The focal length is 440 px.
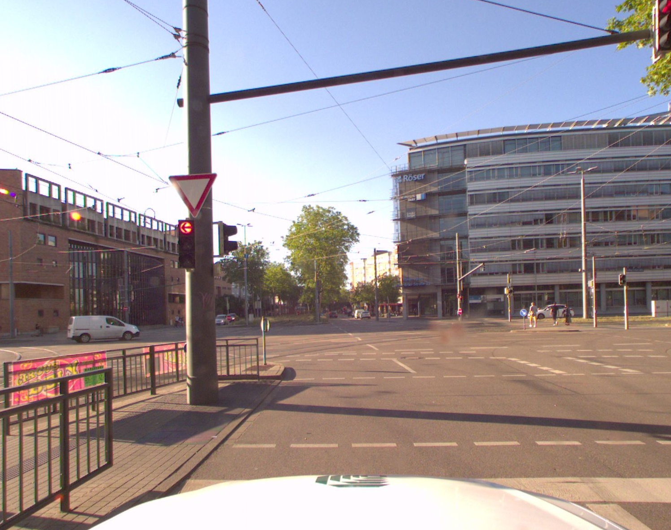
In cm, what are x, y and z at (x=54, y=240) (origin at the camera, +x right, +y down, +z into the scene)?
(-3779, -312, 6028)

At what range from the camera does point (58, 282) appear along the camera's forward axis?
197 feet

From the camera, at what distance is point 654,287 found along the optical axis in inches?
2248

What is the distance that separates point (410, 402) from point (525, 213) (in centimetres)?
5818

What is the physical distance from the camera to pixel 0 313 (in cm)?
5346

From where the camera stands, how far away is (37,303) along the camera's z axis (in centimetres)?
5651

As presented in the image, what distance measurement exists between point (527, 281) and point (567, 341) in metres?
42.7

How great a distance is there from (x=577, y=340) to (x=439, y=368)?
11292mm

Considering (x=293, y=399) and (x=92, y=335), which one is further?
(x=92, y=335)

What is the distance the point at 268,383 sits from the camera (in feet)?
30.6

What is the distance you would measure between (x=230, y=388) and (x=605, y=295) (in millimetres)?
61578

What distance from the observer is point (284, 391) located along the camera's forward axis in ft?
27.7

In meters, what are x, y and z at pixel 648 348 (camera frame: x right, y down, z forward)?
(11.29, 2.98, 15.18)

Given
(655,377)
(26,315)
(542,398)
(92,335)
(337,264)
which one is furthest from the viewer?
(337,264)

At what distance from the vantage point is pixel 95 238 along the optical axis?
6785 cm

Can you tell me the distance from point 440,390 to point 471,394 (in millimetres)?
641

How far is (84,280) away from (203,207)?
65851 millimetres

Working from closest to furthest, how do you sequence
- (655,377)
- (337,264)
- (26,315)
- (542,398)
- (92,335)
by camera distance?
(542,398) → (655,377) → (92,335) → (26,315) → (337,264)

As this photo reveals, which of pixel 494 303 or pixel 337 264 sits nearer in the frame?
pixel 494 303

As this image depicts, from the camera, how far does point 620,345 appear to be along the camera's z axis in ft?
54.2

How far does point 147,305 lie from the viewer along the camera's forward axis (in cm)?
7429

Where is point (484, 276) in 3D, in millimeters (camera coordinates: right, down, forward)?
(20462, 1562, 59371)

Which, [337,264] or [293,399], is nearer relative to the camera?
[293,399]
